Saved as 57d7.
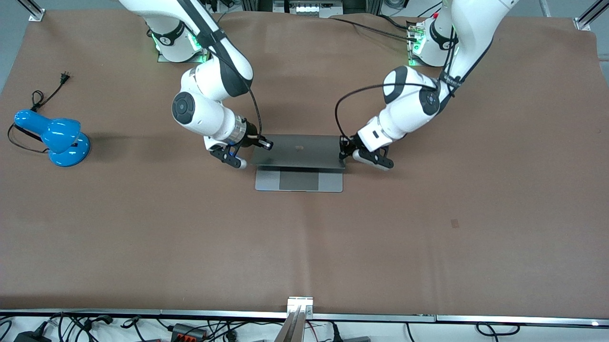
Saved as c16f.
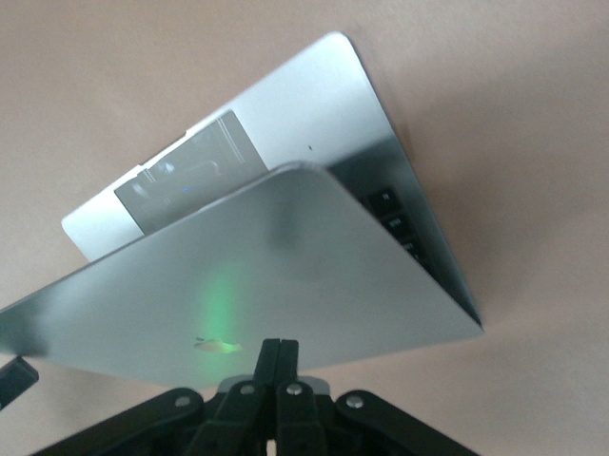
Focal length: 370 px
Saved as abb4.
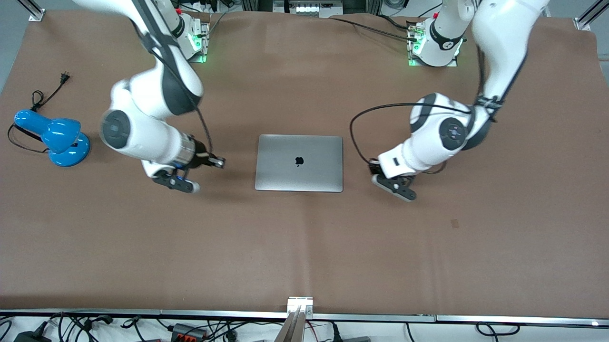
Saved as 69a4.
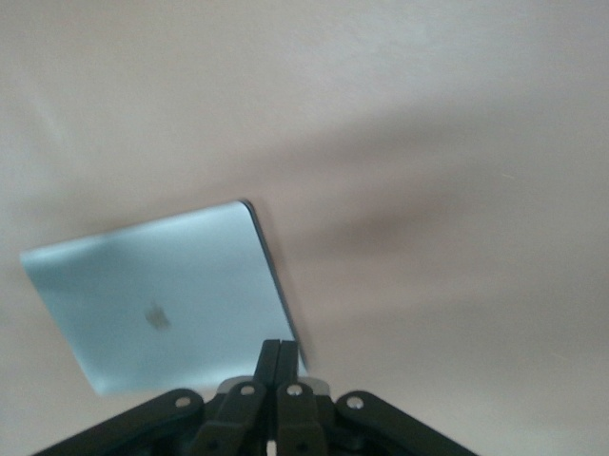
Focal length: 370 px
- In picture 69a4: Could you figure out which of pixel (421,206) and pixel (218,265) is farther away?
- pixel (218,265)
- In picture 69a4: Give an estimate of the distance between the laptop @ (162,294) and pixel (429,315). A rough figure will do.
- 0.29 m
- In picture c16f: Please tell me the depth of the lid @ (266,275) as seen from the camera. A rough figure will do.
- 0.19 m
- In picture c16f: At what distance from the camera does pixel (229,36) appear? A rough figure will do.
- 0.22 m
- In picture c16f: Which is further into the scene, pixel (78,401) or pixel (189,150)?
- pixel (78,401)
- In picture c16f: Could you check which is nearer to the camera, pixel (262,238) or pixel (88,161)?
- pixel (262,238)
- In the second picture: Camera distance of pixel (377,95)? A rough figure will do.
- 0.20 m
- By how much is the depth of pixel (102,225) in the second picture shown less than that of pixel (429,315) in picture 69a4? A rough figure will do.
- 0.05 m
